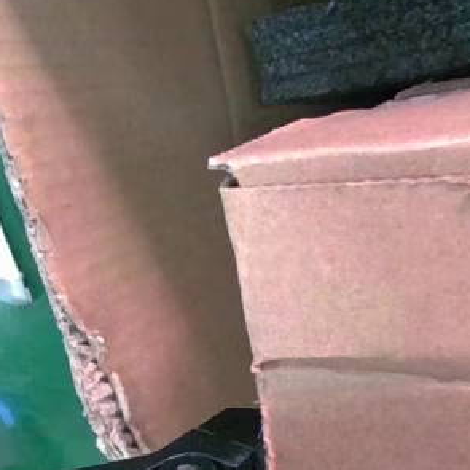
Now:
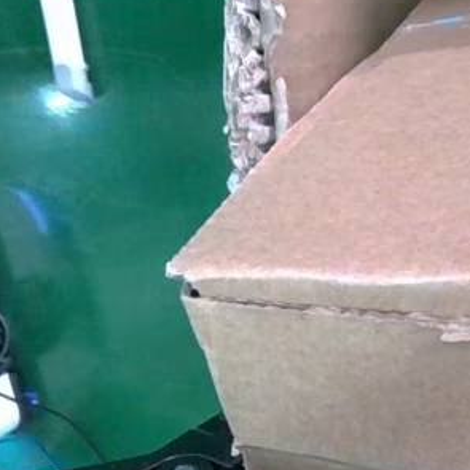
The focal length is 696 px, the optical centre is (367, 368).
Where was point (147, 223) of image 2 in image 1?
hidden
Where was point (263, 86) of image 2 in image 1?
[101, 383]
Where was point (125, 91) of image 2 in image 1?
hidden
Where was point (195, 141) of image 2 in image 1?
hidden
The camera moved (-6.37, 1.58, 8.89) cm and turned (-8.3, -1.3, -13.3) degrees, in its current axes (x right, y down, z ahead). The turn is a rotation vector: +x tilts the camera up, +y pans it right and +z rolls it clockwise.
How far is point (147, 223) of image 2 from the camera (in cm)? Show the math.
In image 1: hidden, so can't triangulate
Depth by eye: about 135.9 cm
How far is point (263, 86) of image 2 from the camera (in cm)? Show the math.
In image 1: (101, 383)
Lens distortion: small
With the camera's turn undone = (101, 383) rotated by (8.3, 1.3, 13.3) degrees = (131, 223)
Parallax in y = 223 - 86 = 137 px
Pixels from centre = 223 - 368 = -145 px
Depth = (focal length * move down - pixels from centre * move ahead) / parallax = (696 * 1.58 - (-145) * 8.89) / 137 = (1099.68 - (-1289.05)) / 137 = 2388.73 / 137 = 17.4 cm
